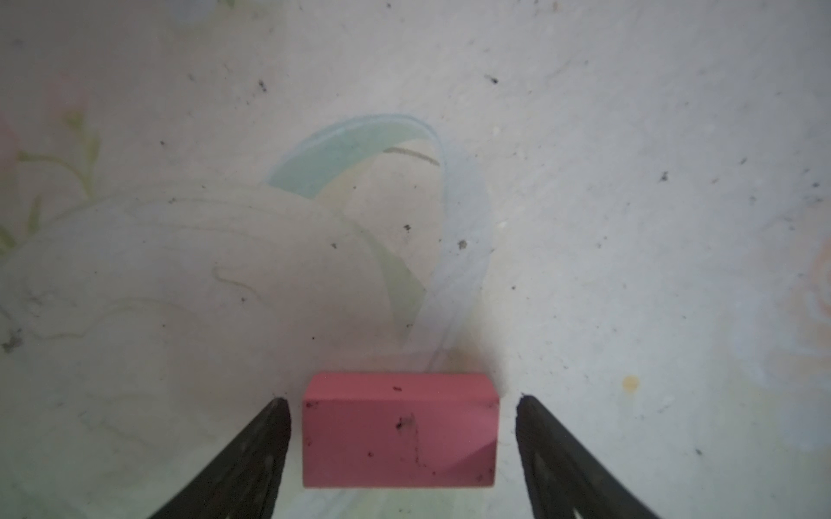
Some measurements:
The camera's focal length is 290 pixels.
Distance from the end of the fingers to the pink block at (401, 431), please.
4 millimeters
